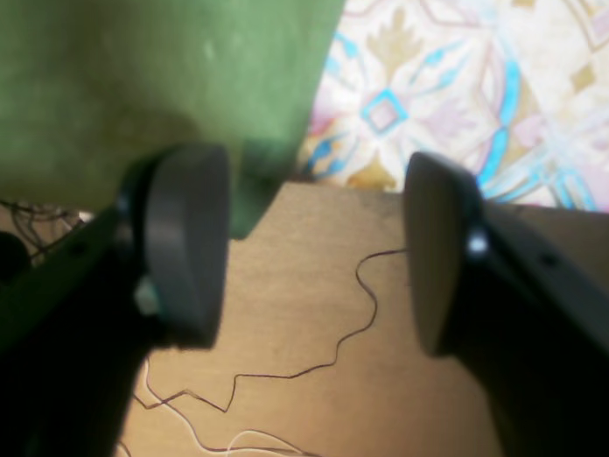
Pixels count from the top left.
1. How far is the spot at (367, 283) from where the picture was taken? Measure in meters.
1.024 meters, roughly.
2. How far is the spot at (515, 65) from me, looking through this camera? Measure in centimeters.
Looks like 15.0 centimeters.
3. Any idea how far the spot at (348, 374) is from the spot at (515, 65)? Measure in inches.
They're about 41.4 inches apart.
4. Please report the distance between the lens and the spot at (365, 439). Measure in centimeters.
The camera is 121.5 centimeters from the spot at (365, 439).
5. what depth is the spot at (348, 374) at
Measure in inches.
I'd estimate 44.3 inches.
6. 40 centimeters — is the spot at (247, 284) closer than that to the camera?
no
